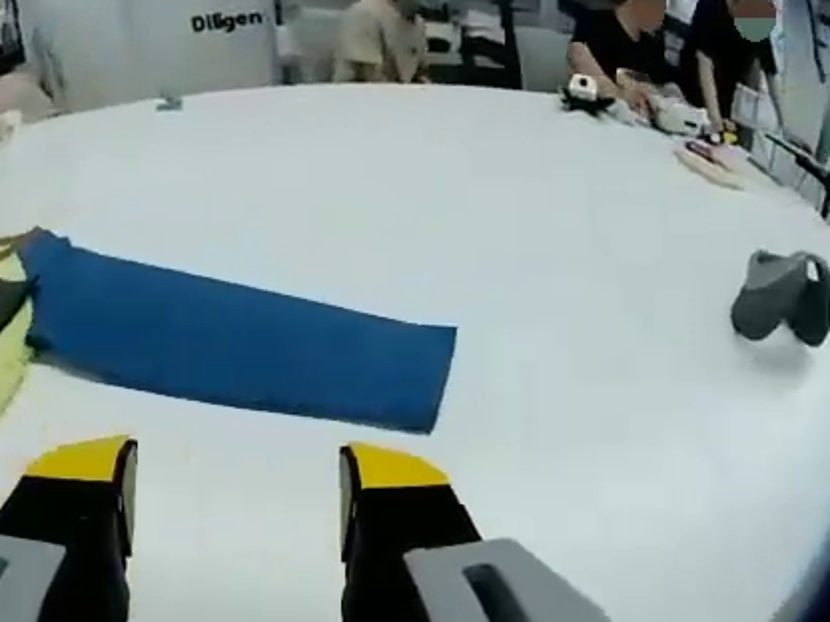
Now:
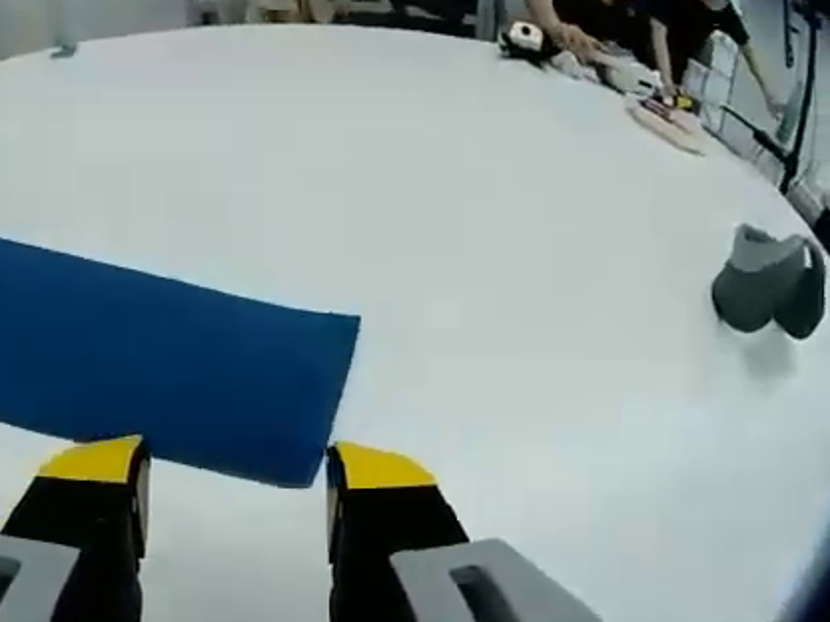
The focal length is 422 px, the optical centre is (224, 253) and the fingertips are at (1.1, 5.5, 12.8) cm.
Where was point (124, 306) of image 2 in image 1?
[271, 317]
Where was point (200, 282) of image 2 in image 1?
[322, 299]
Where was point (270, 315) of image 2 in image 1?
[382, 326]
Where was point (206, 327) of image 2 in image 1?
[337, 334]
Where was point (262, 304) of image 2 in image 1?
[375, 317]
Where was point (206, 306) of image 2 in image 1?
[330, 319]
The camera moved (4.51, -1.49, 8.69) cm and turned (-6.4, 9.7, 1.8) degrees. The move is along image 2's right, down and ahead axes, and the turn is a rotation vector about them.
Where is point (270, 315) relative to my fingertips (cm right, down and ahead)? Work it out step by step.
Same point in image 1: (382, 326)
Lens distortion: too large to triangulate
Depth by eye ≈ 21.1 cm
Right of the camera = (x - centre x) × depth / focal length = (270 - 224) × 21.1 / 422 = 2.3 cm
Down from the camera = (y - centre y) × depth / focal length = (315 - 253) × 21.1 / 422 = 3.1 cm
Offset = (right, down, depth) - fingertips = (2.3, 3.1, 21.1) - (1.1, 5.5, 12.8) = (1.2, -2.4, 8.3) cm
Would closing now pinch that exact spot? no
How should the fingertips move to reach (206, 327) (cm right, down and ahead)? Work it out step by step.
Same point in image 1: (337, 334)
Lens distortion: too large to triangulate
Depth by eye ≈ 20.8 cm
Right of the camera = (x - centre x) × depth / focal length = (206 - 224) × 20.8 / 422 = -0.9 cm
Down from the camera = (y - centre y) × depth / focal length = (327 - 253) × 20.8 / 422 = 3.6 cm
Offset = (right, down, depth) - fingertips = (-0.9, 3.6, 20.8) - (1.1, 5.5, 12.8) = (-2.0, -1.9, 8.0) cm
Would closing now pinch that exact spot? no
